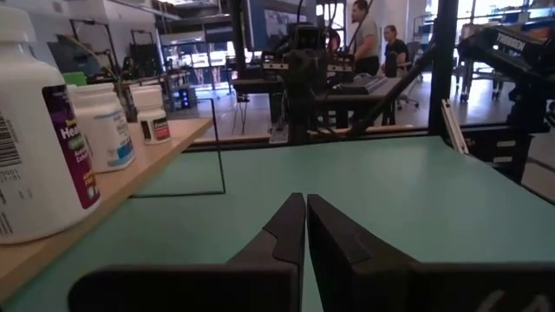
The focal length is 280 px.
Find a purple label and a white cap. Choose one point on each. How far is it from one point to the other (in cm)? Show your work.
Purple label: pixel (55, 94), depth ≈ 16.7 cm
White cap: pixel (16, 25), depth ≈ 15.5 cm
Difference across the image ≈ 3.6 cm
Depth difference = 16.7 − 15.5 = 1.2 cm
Distance = √(difference across the image² + depth difference²) = √(3.6² + 1.2²) = 3.8 cm
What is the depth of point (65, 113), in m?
0.174
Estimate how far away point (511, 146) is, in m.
0.733
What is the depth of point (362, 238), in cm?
6.9
